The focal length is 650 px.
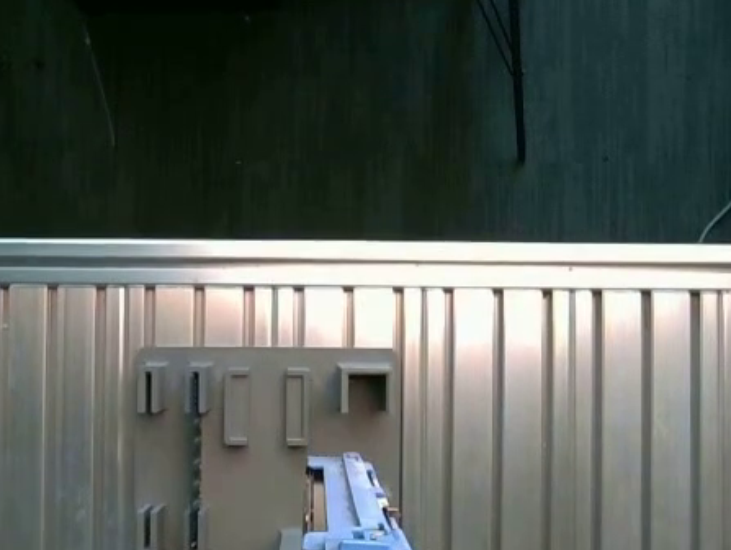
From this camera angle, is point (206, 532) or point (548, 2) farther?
point (548, 2)

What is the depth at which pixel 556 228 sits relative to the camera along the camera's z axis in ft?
4.507

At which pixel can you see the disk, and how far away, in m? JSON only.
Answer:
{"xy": [342, 493], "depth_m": 0.186}

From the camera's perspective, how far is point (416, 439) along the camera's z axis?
1.676 feet

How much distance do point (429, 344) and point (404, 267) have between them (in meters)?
0.064

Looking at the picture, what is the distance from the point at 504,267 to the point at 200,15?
1.107 m

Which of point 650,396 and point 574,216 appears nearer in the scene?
point 650,396

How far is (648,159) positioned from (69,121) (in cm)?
120.8

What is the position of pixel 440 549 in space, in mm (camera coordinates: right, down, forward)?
(60, 217, 503)

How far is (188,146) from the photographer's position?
1.346 meters

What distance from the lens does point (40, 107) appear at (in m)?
1.334

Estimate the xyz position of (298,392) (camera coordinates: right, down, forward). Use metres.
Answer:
(-0.052, 0.090, 0.491)

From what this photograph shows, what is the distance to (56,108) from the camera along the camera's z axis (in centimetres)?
133.6

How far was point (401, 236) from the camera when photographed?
135.1cm

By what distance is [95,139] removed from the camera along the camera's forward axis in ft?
4.379

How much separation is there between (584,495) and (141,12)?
1.299 metres

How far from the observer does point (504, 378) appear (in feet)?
1.711

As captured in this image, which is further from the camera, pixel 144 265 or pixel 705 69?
pixel 705 69
